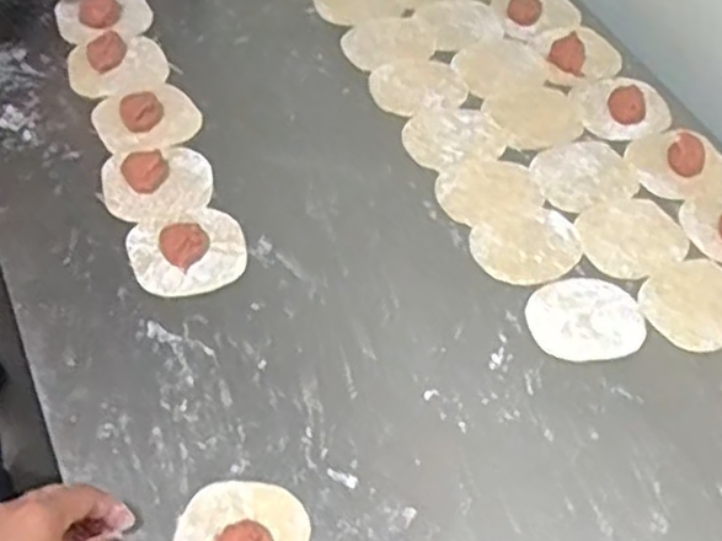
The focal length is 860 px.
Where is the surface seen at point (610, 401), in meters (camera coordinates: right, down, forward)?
(0.172, 0.090, 0.597)

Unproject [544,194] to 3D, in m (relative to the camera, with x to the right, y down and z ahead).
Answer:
(0.150, -0.062, 0.708)

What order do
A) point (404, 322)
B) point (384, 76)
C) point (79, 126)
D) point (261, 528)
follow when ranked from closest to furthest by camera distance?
point (261, 528) < point (404, 322) < point (79, 126) < point (384, 76)

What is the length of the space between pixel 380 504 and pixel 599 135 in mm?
393

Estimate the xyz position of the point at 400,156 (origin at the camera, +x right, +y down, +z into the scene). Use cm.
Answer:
(3.3, -9.5, 71.8)

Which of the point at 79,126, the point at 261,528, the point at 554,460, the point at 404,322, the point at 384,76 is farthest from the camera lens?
the point at 384,76

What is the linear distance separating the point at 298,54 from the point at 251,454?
15.82 inches

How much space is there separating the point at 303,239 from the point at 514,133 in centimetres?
22.0

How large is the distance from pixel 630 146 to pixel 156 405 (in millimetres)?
454

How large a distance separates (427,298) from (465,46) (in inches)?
11.81

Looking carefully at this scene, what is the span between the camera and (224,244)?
2.132ft

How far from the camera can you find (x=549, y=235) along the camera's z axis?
0.684 meters

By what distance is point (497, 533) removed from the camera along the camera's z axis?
534 mm

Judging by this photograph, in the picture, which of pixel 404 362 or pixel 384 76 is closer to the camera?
pixel 404 362

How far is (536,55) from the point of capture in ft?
2.677

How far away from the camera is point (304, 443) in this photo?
56.0 cm

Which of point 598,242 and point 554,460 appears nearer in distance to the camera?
point 554,460

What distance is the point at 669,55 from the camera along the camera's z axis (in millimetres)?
841

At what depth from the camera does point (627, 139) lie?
753mm

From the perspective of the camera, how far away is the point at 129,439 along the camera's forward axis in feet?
1.808

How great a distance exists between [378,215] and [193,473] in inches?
9.94

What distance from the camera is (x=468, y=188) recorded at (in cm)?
70.6

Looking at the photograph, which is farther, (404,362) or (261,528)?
(404,362)
